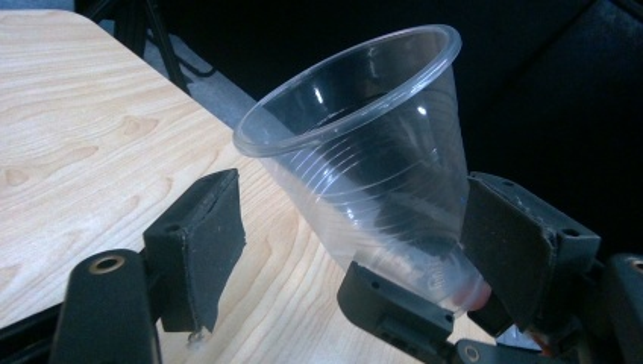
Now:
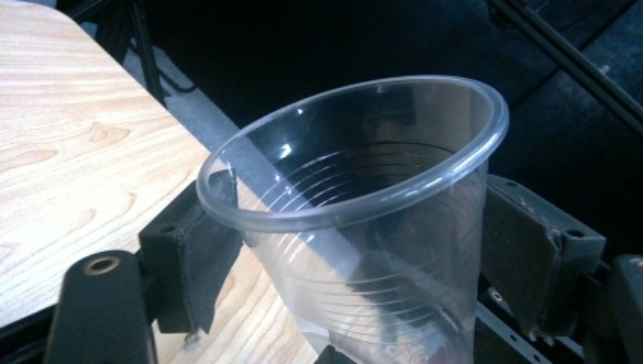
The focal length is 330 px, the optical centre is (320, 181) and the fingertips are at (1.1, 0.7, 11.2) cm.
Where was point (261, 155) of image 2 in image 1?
[280, 124]
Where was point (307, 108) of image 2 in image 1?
[312, 75]
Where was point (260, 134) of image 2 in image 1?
[275, 104]
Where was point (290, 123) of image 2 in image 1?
[299, 91]
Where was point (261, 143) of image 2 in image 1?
[275, 113]
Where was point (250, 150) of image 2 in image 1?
[270, 121]
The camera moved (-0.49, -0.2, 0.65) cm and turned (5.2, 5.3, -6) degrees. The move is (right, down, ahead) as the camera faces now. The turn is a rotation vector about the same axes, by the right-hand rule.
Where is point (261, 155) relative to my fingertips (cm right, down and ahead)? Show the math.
Same point in image 1: (280, 124)
Lens distortion: small
Without the rotation = (280, 124) rotated by (-5.2, -5.3, 6) degrees = (254, 148)
Parallax in x = 254 − 261 = -7 px, too small to triangulate
Estimated depth ≈ 10.0 cm
Right of the camera = (x − centre x) × depth / focal length = (261 − 320) × 10.0 / 330 = -1.8 cm
Down from the camera = (y − centre y) × depth / focal length = (155 − 181) × 10.0 / 330 = -0.8 cm
Offset = (right, down, depth) − fingertips = (-1.8, -0.8, 10.0) − (1.1, 0.7, 11.2) = (-2.9, -1.5, -1.2) cm
Between the fingers? maybe
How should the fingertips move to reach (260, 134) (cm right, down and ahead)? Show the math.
Same point in image 1: (275, 104)
Lens distortion: small
Without the rotation = (275, 104) rotated by (-5.2, -5.3, 6) degrees = (251, 128)
Parallax in x = 251 − 260 = -9 px, too small to triangulate
Estimated depth ≈ 9.9 cm
Right of the camera = (x − centre x) × depth / focal length = (260 − 320) × 9.9 / 330 = -1.8 cm
Down from the camera = (y − centre y) × depth / focal length = (134 − 181) × 9.9 / 330 = -1.4 cm
Offset = (right, down, depth) − fingertips = (-1.8, -1.4, 9.9) − (1.1, 0.7, 11.2) = (-2.9, -2.1, -1.3) cm
Between the fingers? no
